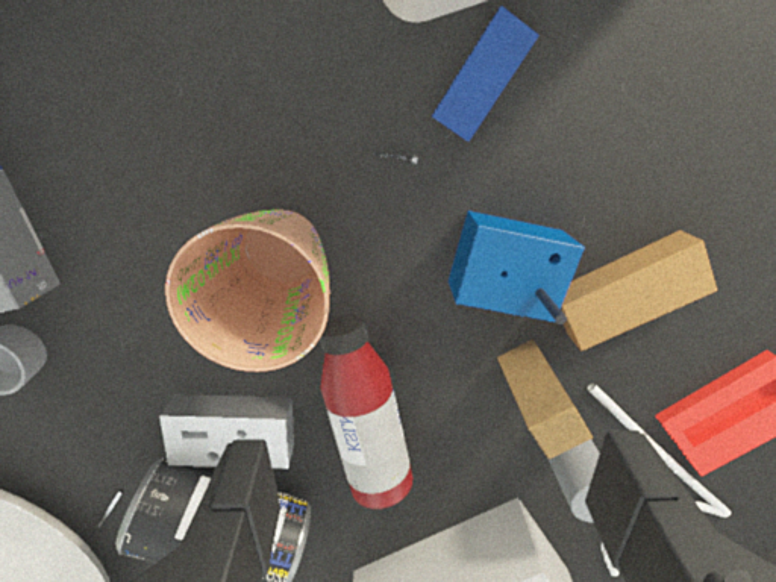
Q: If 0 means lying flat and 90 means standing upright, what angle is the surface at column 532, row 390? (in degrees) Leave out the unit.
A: 90
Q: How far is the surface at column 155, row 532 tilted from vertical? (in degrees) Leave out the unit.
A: 65
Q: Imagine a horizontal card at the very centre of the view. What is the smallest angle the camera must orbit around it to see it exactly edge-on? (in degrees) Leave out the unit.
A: 67
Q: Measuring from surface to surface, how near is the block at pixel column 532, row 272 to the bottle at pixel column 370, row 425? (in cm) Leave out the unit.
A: 5.8
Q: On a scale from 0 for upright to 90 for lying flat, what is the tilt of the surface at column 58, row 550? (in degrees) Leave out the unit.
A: 90
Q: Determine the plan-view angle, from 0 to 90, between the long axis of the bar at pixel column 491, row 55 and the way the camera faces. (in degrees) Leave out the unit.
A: 34
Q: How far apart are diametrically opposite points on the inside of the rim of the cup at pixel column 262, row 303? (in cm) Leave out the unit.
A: 7.2
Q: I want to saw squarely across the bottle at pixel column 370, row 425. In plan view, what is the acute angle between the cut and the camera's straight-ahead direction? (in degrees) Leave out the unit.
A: 79
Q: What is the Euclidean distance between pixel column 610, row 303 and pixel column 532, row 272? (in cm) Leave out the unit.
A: 6.2
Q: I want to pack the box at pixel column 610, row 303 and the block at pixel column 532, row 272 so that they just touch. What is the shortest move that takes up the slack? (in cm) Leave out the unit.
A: 0.6
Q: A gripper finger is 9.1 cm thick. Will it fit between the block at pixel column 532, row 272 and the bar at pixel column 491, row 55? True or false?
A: False.
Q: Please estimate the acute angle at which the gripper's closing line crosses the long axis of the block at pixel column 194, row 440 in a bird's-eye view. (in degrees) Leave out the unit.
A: 4
